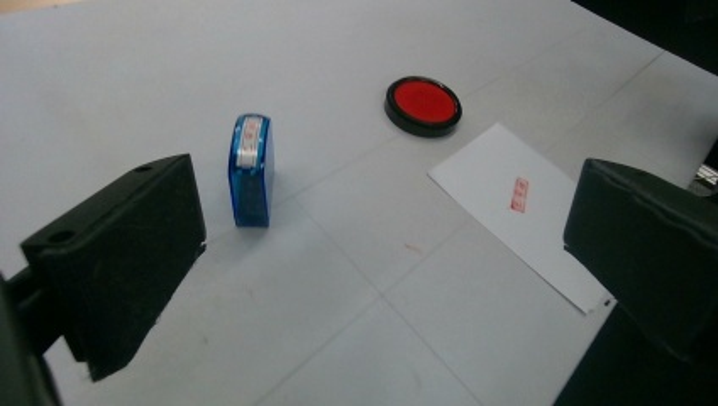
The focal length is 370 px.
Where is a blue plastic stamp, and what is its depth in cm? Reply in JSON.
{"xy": [249, 173], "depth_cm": 19.9}
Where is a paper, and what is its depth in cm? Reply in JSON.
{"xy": [507, 185], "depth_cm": 29.8}
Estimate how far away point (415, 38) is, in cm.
40.7
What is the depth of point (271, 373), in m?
0.19
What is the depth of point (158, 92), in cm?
29.2
